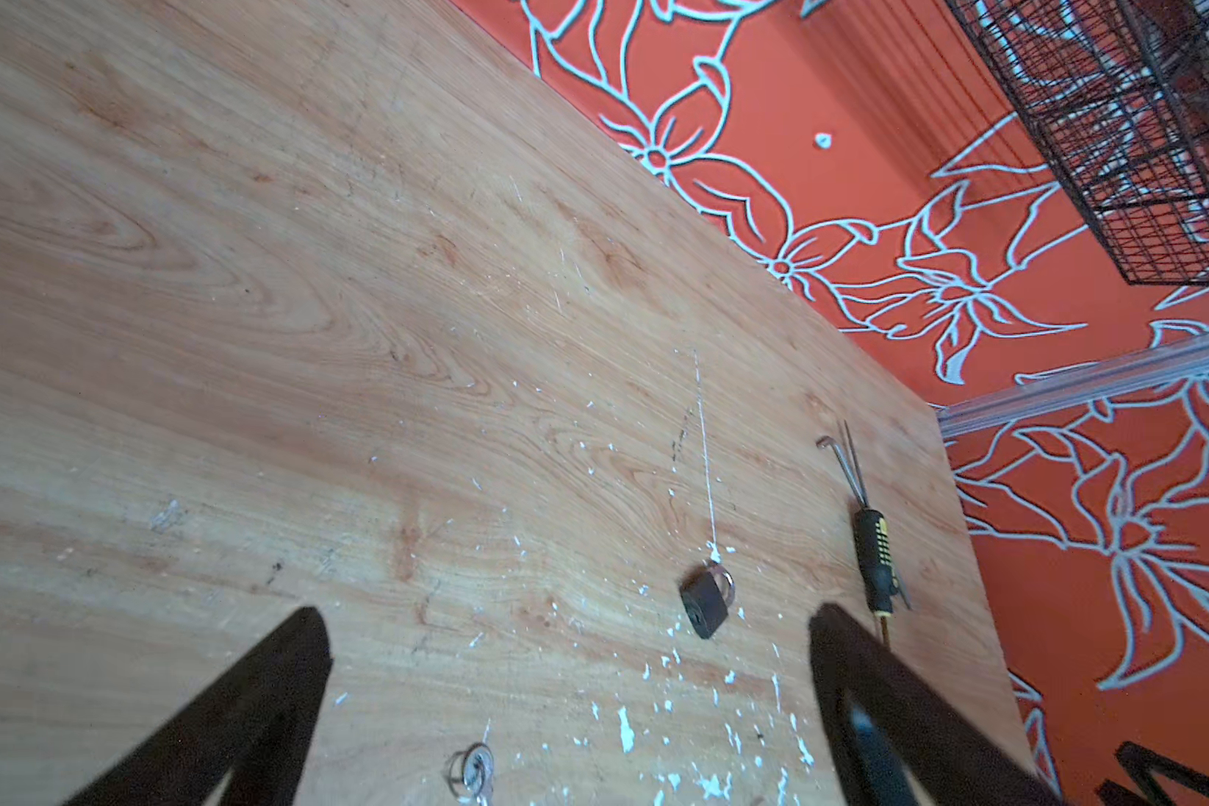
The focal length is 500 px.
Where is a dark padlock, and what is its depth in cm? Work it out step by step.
Position in the image: (708, 590)
Endpoints: (687, 577), (727, 617)
Apparent size = √((727 - 687)² + (617 - 577)²) = 57 px
Real size ≈ 4.0 cm
Distance = focal length × real size / apparent size = 500 × 4.0 / 57 = 35.1 cm
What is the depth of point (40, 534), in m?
0.185
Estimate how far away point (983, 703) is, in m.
0.550
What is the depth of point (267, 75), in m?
0.312
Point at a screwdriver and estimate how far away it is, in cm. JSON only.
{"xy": [884, 587], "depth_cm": 48.7}
